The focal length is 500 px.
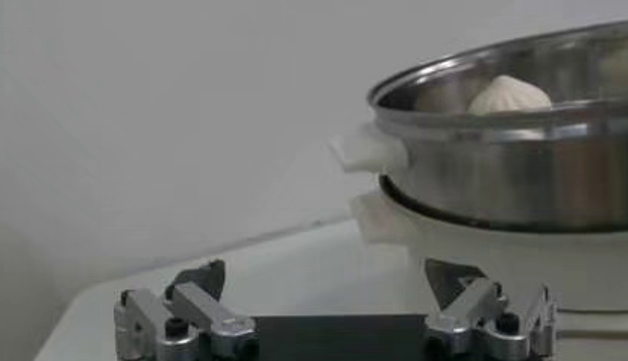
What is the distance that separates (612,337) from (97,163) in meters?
0.603

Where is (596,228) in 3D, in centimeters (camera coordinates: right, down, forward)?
(15.2, 2.5, 27.2)

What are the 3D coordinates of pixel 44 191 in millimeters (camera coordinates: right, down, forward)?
(-366, 15, 666)

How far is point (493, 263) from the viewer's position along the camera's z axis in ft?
1.024

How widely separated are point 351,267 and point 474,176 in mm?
320

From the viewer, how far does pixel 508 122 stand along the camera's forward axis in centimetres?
27.0

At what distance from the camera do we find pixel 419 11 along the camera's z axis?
0.656m

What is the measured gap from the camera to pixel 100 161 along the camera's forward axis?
663 millimetres

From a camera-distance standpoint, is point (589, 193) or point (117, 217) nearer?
point (589, 193)

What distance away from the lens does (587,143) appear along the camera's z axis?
0.257 m

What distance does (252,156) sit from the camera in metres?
0.687

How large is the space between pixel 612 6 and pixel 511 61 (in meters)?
0.334

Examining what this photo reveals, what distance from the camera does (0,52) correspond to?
0.604m

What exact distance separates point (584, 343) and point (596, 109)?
0.139 m

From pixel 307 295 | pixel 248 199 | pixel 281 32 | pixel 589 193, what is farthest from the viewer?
pixel 248 199

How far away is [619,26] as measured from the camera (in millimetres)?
453

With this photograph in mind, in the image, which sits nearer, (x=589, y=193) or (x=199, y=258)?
(x=589, y=193)

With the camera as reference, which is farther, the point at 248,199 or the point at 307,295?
the point at 248,199

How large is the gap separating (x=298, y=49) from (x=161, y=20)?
0.585ft

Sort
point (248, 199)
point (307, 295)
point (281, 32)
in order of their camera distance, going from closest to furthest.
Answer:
1. point (307, 295)
2. point (281, 32)
3. point (248, 199)

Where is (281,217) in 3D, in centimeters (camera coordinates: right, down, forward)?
(-4.7, 5.2, 71.9)

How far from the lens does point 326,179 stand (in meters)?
0.711
